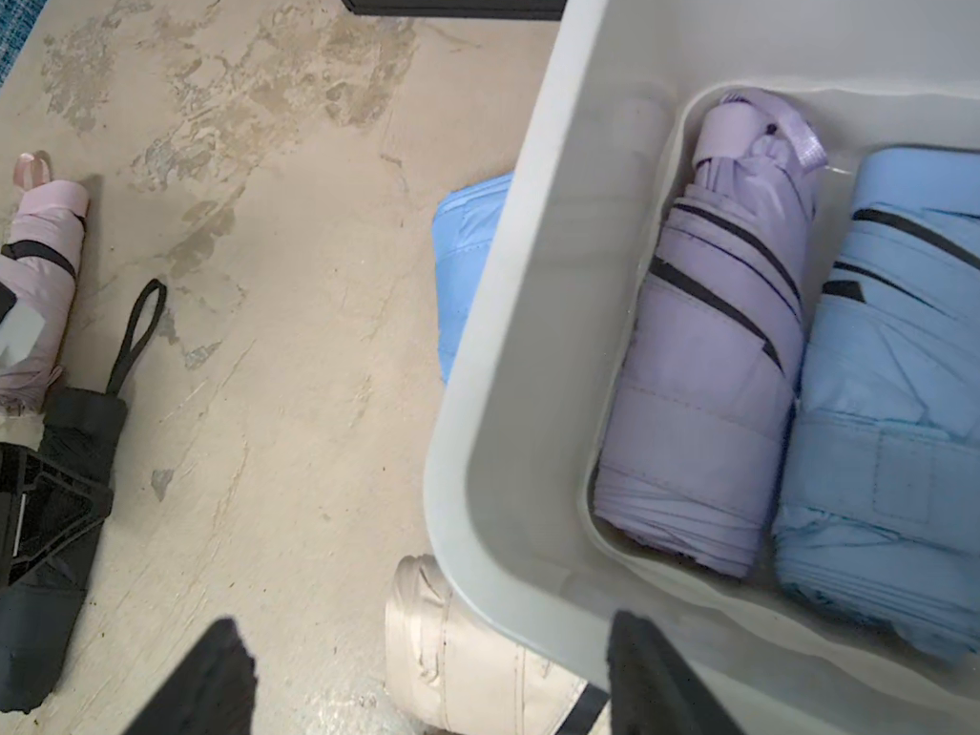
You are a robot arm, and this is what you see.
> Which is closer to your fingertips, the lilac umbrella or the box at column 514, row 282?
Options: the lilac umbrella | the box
the box
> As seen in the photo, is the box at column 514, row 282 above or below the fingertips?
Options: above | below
above
